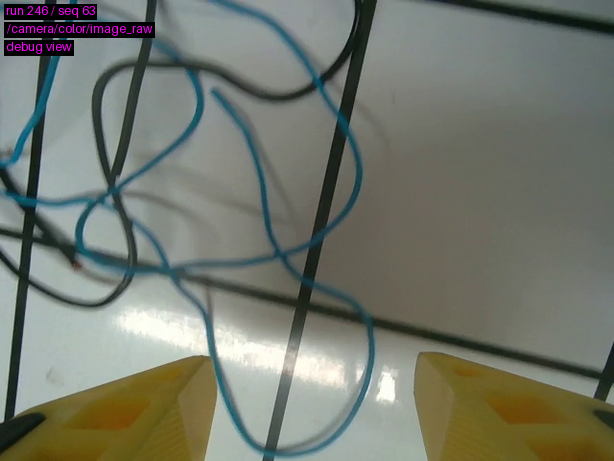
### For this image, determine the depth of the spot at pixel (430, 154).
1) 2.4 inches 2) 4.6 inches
2

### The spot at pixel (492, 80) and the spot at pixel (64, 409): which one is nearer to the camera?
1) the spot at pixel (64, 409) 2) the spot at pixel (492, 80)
1

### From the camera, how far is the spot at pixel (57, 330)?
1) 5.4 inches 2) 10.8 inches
1

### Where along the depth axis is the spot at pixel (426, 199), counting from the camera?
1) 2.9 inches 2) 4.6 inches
2

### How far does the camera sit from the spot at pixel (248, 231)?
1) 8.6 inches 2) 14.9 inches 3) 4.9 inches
3

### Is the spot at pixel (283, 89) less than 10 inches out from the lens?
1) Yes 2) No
1

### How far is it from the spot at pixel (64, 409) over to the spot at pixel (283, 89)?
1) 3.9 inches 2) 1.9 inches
1

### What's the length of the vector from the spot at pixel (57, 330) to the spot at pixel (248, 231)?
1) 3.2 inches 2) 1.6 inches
1

